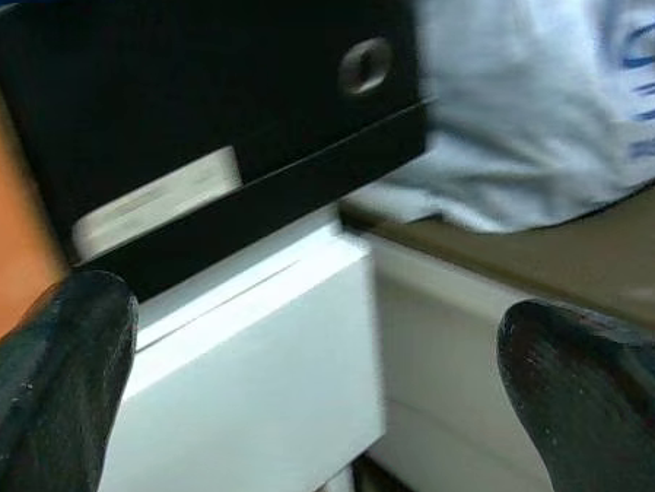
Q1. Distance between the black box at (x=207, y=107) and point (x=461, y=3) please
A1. roughly 21.5 centimetres

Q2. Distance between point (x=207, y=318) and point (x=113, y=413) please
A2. roughly 20.3 centimetres

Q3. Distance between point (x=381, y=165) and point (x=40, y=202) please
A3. roughly 17.9 centimetres

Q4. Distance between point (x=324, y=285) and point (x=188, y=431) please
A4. roughly 10.4 centimetres

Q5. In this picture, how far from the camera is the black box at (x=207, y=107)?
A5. 24.9 centimetres from the camera.

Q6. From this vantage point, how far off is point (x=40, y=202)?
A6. 22.3 centimetres.

